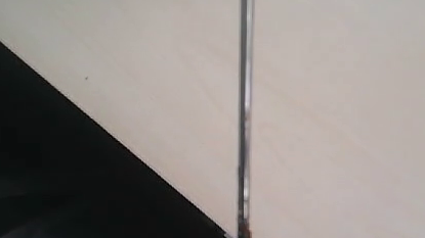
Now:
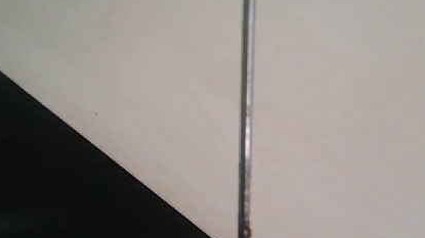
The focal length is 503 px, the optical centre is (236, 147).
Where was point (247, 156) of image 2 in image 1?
[249, 134]
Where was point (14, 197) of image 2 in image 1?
[2, 162]
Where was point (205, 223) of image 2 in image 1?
[202, 201]
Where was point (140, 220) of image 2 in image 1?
[134, 194]
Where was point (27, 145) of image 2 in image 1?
[13, 109]
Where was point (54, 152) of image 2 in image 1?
[42, 118]
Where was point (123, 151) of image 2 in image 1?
[115, 121]
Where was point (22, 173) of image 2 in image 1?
[9, 138]
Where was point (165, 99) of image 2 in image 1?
[161, 66]
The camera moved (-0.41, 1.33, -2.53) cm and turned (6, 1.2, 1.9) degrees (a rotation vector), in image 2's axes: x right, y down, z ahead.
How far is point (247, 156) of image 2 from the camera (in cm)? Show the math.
Match in image 1: (249, 134)
Lens distortion: small
Without the rotation = (249, 134) rotated by (-6, -1.2, -1.9) degrees = (239, 186)
Disparity in y = 186 - 156 = 30 px
Pixels from centre = 186 - 147 = 39 px
Depth = (focal length * move down - pixels from centre * move ahead) / disparity = (503 * 1.33 - 39 * (-2.53)) / 30 = (668.99 - (-98.67)) / 30 = 767.66 / 30 = 25.6 cm
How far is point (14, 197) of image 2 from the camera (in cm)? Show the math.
Match in image 1: (2, 162)
Lens distortion: small
Without the rotation = (2, 162) rotated by (-6, -1.2, -1.9) degrees = (-12, 224)
Disparity in y = 224 - 197 = 27 px
Pixels from centre = 224 - 147 = 77 px
Depth = (focal length * move down - pixels from centre * move ahead) / disparity = (503 * 1.33 - 77 * (-2.53)) / 27 = (668.99 - (-194.81)) / 27 = 863.8 / 27 = 32.0 cm
